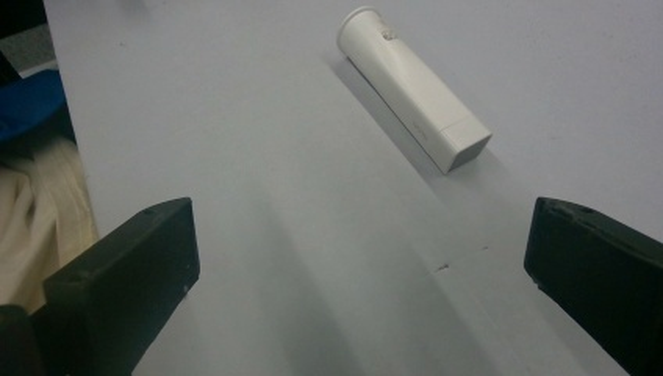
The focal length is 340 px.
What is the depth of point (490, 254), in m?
0.133
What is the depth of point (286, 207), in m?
0.149
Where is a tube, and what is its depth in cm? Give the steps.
Pixel: (412, 88)
Opposite edges: (387, 108), (430, 69)
Span in pixels = sqrt((430 - 387)**2 + (108 - 69)**2) = 58 px
Real span ~ 2.5 cm
Depth = focal length * real span / span in pixels = 340 * 2.5 / 58 = 14.7 cm
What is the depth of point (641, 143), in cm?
15.0
